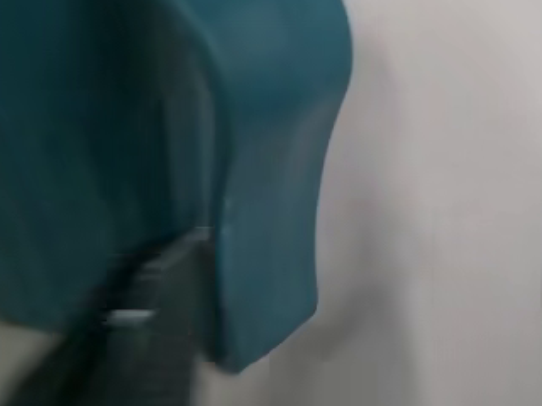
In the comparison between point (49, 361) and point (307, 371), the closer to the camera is point (49, 361).
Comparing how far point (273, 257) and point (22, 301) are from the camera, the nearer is point (273, 257).
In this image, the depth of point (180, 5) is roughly 65 mm.
